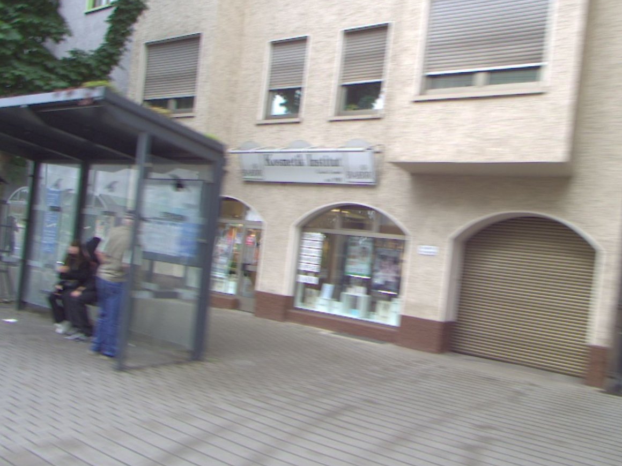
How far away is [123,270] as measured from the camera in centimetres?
644

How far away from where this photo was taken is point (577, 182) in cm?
784

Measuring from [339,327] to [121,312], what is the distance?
195 inches

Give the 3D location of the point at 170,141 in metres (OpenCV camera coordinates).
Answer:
(-1.56, -0.98, 6.36)

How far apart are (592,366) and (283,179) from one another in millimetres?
6970

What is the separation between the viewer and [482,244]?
922 cm

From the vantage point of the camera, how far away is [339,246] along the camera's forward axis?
15.2m

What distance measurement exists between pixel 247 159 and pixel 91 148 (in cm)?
389

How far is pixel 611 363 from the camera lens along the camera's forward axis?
7.30 meters

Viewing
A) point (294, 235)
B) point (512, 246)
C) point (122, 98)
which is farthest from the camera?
point (294, 235)

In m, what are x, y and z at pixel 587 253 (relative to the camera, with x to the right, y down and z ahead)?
(4.47, 0.30, 8.10)

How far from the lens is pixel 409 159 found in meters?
8.80

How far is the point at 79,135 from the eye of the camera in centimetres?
706

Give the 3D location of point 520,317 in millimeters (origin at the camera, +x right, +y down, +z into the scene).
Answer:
(3605, 1394, 8649)

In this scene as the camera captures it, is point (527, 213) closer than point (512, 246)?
Yes

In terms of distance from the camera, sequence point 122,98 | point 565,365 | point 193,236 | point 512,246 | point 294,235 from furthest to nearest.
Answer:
point 294,235
point 512,246
point 565,365
point 193,236
point 122,98

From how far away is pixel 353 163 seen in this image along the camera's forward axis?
10264 mm

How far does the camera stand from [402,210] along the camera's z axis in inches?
383

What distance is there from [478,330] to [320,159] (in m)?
4.44

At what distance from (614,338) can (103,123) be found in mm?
7552

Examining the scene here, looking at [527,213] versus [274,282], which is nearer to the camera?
[527,213]

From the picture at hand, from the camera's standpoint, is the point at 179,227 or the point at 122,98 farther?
the point at 179,227

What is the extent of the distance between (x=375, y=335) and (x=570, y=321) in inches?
140
